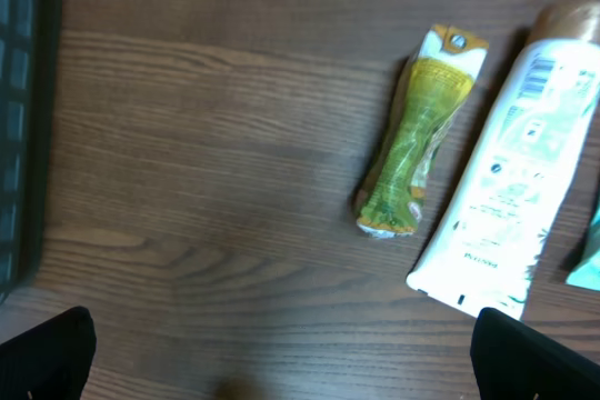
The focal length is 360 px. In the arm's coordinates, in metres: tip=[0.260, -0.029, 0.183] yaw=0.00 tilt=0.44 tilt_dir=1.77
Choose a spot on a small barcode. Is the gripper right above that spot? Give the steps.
Small barcode: at (543, 66)
Where the gripper would land: (298, 237)
Gap right in the picture ≈ 0.154 m
Gap up in the picture ≈ 0.117 m
Picture right, in the arm's axes = (cos(yaw), sin(yaw)) = (cos(0.00), sin(0.00)) = (1.000, 0.000)
Picture up, in the arm's axes = (-sin(yaw), cos(yaw)) = (0.000, 1.000)
Move = gap right × picture right + gap up × picture up = 0.154 × (1.000, 0.000) + 0.117 × (0.000, 1.000) = (0.154, 0.117) m
New position = tip + move = (0.260, -0.029) + (0.154, 0.117) = (0.414, 0.088) m
Length of the move = √(0.154² + 0.117²) = 0.193 m
Lined up (within 0.02 m)? 0.193 ≥ 0.02, so no
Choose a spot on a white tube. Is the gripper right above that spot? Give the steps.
White tube: at (477, 265)
Where the gripper would land: (298, 237)
Gap right in the picture ≈ 0.125 m
Gap up in the picture ≈ -0.013 m
Picture right, in the arm's axes = (cos(yaw), sin(yaw)) = (cos(0.00), sin(0.00)) = (1.000, 0.000)
Picture up, in the arm's axes = (-sin(yaw), cos(yaw)) = (0.000, 1.000)
Move = gap right × picture right + gap up × picture up = 0.125 × (1.000, 0.000) + (-0.013) × (0.000, 1.000) = (0.125, -0.013) m
New position = tip + move = (0.260, -0.029) + (0.125, -0.013) = (0.385, -0.042) m
Length of the move = √(0.125² + (-0.013)²) = 0.126 m
Lined up (within 0.02 m)? 0.126 ≥ 0.02, so no
